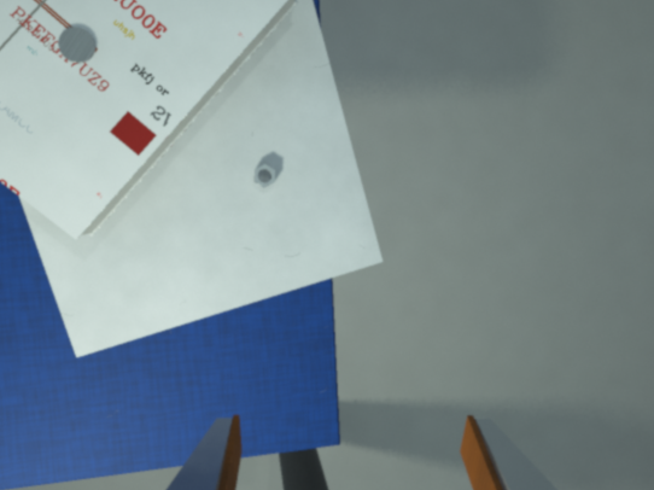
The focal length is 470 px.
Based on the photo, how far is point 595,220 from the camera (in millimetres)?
1408

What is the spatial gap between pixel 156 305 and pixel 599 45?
1.500 m

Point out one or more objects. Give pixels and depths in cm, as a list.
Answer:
- book (105, 99): 31.6 cm
- nut (264, 168): 36.4 cm
- coin (76, 45): 30.8 cm

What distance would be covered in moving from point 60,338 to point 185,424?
0.118 meters

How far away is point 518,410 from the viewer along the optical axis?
4.652ft

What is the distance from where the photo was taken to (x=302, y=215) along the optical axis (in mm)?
381

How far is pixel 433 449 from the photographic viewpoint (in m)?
1.380

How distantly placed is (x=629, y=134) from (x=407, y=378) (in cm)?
98.5

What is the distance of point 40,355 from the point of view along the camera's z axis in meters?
0.356

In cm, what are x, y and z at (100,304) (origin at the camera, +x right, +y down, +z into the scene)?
(-17.6, 4.6, 35.9)

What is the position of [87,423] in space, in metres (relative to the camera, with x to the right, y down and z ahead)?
(-0.189, 0.140, 0.367)

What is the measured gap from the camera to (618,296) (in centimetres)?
144.4

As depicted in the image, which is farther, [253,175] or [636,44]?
[636,44]

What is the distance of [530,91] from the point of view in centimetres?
133.5

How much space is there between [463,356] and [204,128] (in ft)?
3.937

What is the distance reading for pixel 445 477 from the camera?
4.576 ft

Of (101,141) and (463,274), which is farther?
(463,274)
